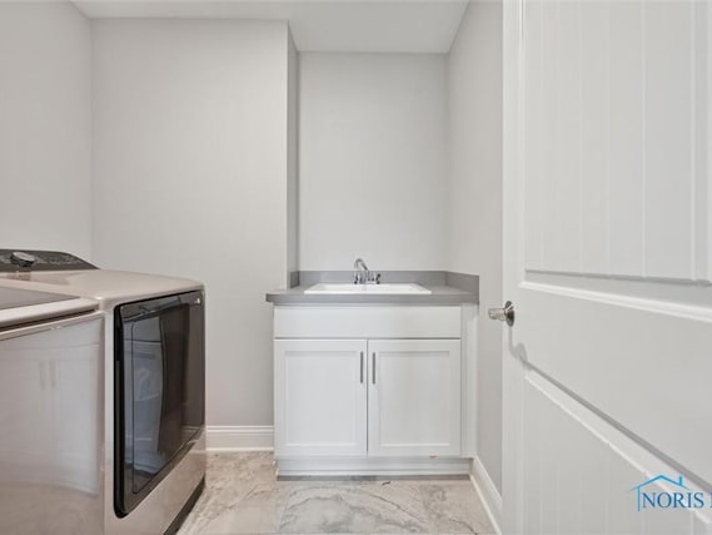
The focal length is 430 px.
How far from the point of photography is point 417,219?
2.72m

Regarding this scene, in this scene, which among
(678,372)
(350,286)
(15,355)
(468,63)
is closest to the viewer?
(678,372)

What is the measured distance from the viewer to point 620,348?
56cm

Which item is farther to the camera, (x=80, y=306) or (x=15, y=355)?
(x=80, y=306)

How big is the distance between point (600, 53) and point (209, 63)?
7.58ft

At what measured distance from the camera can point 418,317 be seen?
2044 mm

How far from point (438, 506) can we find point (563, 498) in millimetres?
1286

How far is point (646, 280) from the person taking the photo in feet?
1.69

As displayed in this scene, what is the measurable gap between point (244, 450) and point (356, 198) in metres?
1.60

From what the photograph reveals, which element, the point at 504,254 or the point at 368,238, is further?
the point at 368,238

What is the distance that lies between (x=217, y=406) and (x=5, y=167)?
1507 mm

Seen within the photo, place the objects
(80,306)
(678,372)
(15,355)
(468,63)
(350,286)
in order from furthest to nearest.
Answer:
(350,286), (468,63), (80,306), (15,355), (678,372)

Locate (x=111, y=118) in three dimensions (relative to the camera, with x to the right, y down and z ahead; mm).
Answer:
(-1353, -828, 2444)

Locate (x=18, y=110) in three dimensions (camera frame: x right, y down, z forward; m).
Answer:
(-1.49, -0.69, 1.95)

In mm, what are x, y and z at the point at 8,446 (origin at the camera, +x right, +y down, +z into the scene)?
(-671, 345, 856)

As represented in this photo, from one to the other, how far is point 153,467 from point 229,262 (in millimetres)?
1212

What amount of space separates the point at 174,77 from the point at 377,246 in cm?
150

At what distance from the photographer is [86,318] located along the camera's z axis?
44.7 inches

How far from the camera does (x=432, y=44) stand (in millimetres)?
2565

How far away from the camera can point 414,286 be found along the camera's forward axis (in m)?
2.60

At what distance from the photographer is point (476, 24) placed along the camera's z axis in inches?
79.6

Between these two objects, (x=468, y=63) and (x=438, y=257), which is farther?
(x=438, y=257)

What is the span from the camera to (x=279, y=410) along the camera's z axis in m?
2.04
